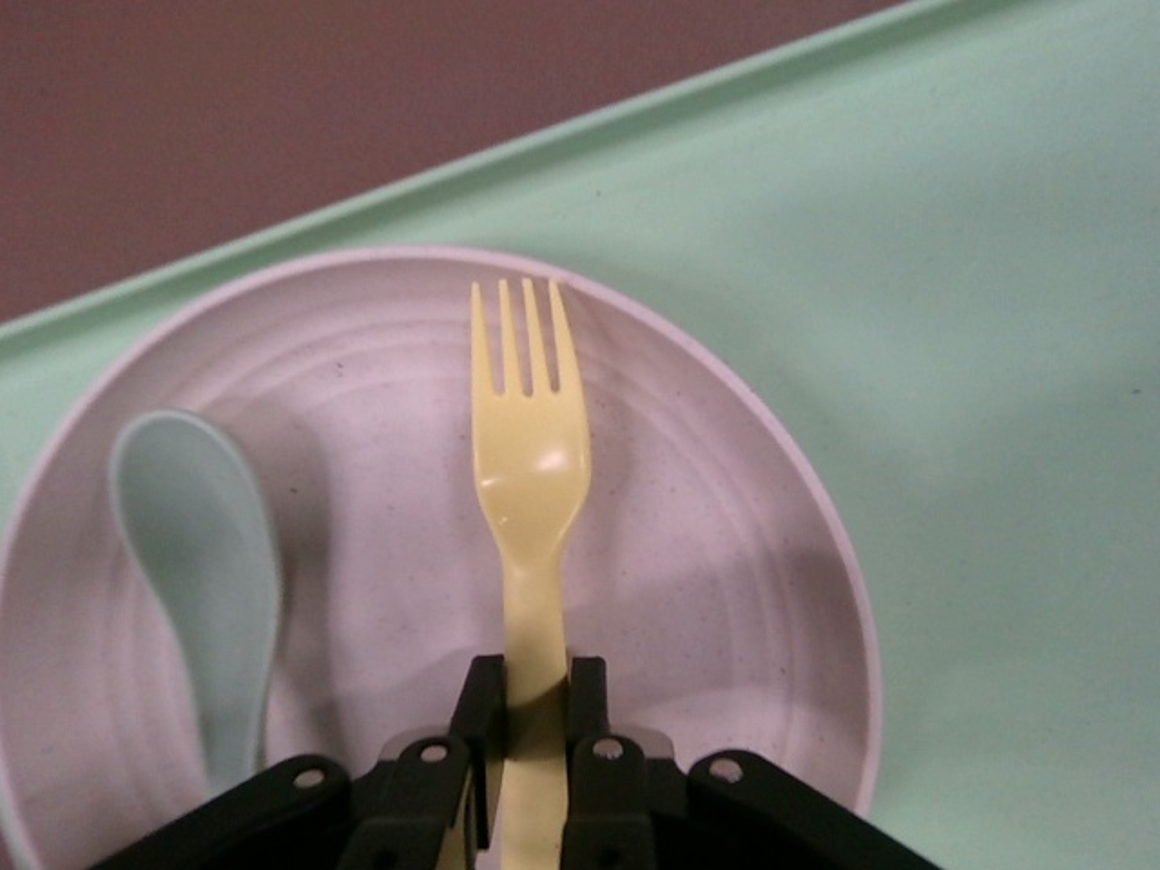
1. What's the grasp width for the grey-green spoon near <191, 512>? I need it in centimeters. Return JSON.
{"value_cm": 2.9}
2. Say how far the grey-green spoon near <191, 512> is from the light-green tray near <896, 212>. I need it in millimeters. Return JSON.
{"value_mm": 180}
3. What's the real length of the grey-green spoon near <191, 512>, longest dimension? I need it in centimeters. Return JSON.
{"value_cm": 7.8}
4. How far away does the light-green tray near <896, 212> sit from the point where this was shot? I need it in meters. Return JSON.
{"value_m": 0.161}
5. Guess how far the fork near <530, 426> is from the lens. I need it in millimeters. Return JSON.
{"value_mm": 148}
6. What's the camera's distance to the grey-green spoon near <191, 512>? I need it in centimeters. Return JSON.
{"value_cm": 16.7}
